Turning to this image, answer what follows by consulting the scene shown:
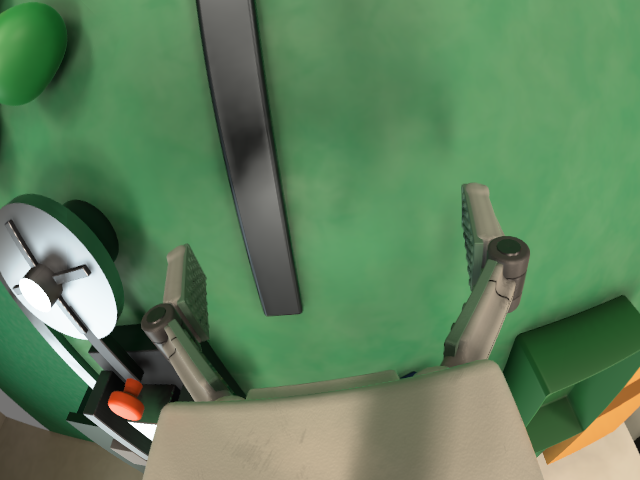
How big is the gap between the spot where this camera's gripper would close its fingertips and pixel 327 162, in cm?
7.2

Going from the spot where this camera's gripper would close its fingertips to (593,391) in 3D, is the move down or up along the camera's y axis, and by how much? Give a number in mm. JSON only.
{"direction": "down", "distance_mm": 260}

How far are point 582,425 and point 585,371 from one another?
30.6 cm

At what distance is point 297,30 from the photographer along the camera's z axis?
0.164m

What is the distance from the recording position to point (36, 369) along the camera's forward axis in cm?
184.0

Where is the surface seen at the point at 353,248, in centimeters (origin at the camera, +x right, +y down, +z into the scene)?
(2.6, 0.7, 25.0)

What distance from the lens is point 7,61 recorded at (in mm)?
103

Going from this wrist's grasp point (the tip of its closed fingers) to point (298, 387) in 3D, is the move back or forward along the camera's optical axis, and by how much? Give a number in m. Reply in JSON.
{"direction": "back", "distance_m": 0.092}

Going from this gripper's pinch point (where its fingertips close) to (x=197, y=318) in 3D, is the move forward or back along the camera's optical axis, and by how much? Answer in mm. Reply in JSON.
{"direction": "back", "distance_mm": 33}

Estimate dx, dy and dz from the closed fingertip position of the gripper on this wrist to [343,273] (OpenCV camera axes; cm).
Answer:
(1.7, 3.1, 10.4)

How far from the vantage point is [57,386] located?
1.957m

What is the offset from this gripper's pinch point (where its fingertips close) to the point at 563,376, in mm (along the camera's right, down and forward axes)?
(258, 149, 96)

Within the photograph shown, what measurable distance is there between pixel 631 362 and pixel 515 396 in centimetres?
19.9

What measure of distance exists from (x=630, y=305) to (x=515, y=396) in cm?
20.5

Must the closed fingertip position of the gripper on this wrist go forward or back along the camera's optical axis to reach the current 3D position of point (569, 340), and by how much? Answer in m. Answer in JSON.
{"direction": "forward", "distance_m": 0.128}

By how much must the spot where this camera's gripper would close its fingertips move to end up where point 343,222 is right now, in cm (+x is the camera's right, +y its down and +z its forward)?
(1.5, -1.0, 7.9)

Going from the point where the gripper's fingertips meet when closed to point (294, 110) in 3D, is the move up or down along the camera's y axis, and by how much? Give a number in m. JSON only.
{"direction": "up", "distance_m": 0.078}

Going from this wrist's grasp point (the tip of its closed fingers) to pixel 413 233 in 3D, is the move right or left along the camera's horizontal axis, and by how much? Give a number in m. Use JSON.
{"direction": "right", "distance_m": 0.070}

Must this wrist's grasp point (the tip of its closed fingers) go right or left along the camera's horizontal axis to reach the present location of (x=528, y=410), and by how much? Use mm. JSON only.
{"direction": "right", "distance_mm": 241}

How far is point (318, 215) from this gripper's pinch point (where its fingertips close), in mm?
76
